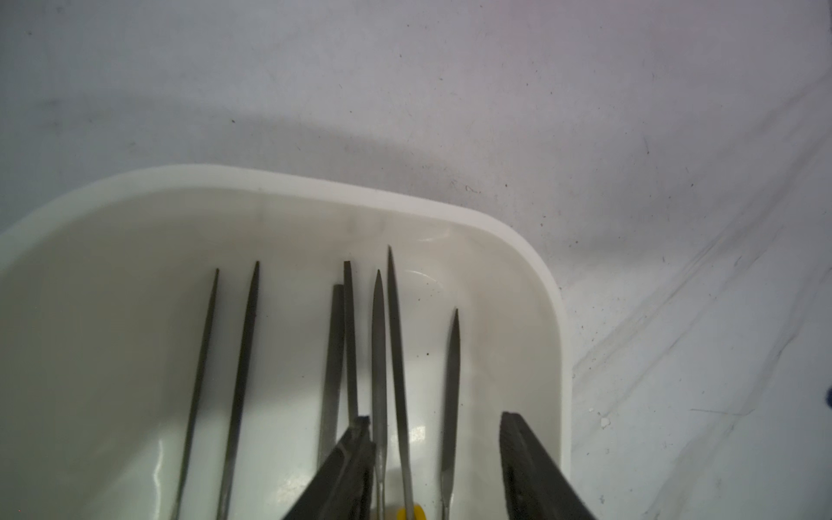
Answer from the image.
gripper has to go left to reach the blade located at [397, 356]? yes
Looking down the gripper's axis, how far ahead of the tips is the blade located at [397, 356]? 2.1 in
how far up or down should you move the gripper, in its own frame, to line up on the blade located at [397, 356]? down by 0.9 in
